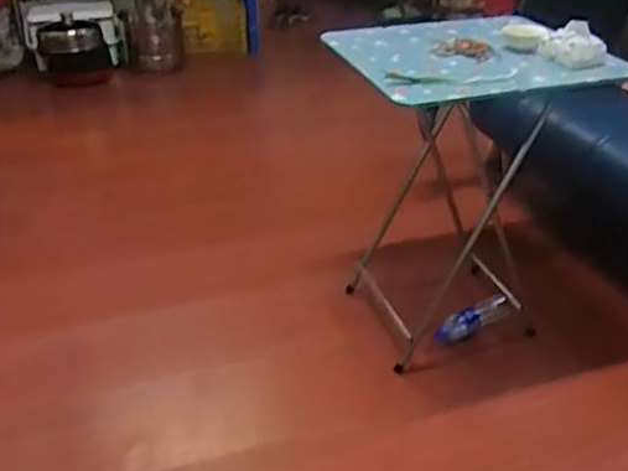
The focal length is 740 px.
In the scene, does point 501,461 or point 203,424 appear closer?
point 501,461

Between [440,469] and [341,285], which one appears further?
[341,285]

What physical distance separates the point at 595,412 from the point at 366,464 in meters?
0.562

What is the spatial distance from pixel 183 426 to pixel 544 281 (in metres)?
1.067

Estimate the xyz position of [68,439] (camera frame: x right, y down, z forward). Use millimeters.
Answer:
(-555, 464, 1770)

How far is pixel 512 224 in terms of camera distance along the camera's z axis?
96.13 inches

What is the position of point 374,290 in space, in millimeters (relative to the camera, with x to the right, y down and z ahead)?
(174, 154, 2074)

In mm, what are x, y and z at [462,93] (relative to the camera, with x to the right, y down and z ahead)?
(309, -293, 1490)

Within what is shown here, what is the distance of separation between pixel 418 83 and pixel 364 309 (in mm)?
729

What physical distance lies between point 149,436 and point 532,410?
2.846ft

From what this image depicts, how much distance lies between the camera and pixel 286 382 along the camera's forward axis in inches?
71.09

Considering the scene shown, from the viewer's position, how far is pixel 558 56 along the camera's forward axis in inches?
62.58

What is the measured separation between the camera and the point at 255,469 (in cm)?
152.6

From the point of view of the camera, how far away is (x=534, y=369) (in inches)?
70.27

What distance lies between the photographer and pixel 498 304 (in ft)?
6.499

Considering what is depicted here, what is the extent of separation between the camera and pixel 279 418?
1.693 meters

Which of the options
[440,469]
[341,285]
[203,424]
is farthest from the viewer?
[341,285]

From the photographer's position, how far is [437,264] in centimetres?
205.4

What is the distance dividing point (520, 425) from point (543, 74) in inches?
30.71

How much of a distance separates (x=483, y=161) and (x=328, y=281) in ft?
3.203

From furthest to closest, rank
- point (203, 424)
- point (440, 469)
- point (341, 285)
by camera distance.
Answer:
1. point (341, 285)
2. point (203, 424)
3. point (440, 469)

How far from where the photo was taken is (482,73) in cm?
158.0

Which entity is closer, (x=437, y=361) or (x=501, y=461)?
(x=501, y=461)
